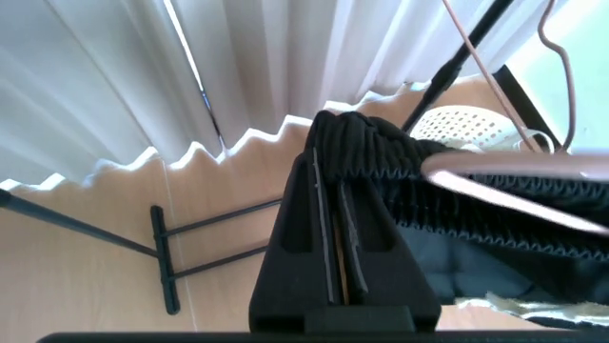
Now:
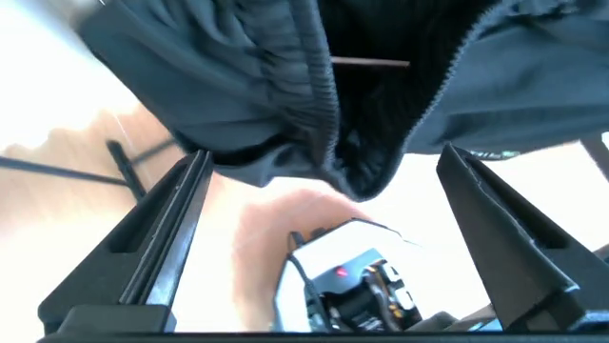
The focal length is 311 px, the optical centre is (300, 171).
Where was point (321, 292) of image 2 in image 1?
out of view
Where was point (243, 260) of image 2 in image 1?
out of view
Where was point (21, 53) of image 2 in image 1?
[113, 115]
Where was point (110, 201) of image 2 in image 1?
[133, 269]
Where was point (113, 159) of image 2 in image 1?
[152, 225]
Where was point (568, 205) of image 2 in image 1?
out of view
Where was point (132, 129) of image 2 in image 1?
[179, 199]
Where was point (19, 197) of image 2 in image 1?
[45, 243]
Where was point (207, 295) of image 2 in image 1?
out of view
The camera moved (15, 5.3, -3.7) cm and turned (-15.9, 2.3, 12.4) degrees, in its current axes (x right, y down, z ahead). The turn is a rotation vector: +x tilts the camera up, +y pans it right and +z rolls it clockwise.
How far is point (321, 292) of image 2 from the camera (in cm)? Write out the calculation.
Same point in image 1: out of view, so can't triangulate
Depth ≈ 97.4 cm
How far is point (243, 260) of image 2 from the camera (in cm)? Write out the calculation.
Same point in image 1: out of view, so can't triangulate
Depth ≈ 122.8 cm
